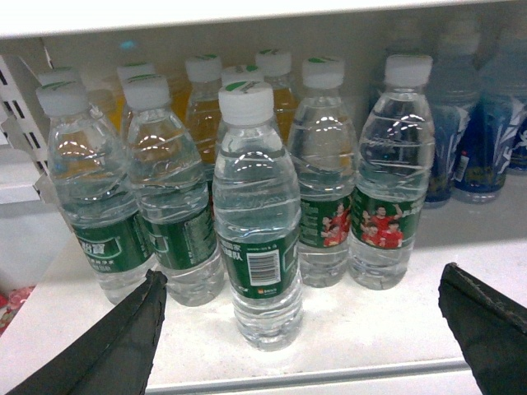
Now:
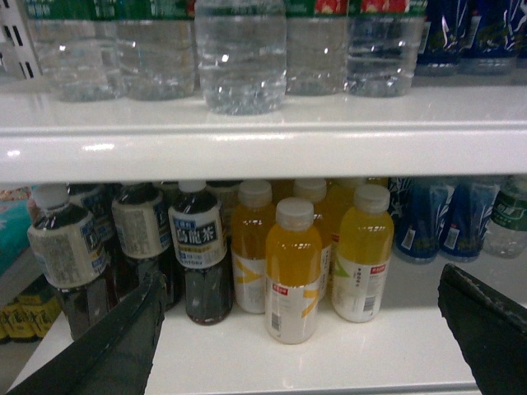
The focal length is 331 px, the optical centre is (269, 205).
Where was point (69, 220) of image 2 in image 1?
hidden
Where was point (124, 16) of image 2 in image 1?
[171, 268]
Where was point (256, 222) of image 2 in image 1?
hidden
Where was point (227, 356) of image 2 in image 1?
out of view
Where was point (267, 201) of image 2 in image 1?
hidden
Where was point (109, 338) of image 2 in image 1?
on the gripper
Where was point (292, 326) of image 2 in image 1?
out of view
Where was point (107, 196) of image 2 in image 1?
hidden
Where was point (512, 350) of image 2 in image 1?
on the gripper
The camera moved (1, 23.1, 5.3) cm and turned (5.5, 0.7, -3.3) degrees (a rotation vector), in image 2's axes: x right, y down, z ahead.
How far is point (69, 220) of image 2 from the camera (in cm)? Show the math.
Match in image 1: hidden, so can't triangulate
Estimated depth ≈ 34.2 cm
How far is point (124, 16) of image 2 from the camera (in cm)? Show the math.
Match in image 1: (171, 268)
Lens distortion: small
Corrected for the turn = (171, 268) rotated by (-5.5, -0.7, 3.3) degrees = (160, 296)
Disparity in y = 296 - 16 = 280 px
Pixels from centre = 296 - 205 = 91 px
Depth = (focal length * move down - pixels from centre * move ahead) / disparity = (331 * 23.1 - 91 * 5.3) / 280 = (7646.1 - 482.3) / 280 = 7163.8 / 280 = 25.6 cm
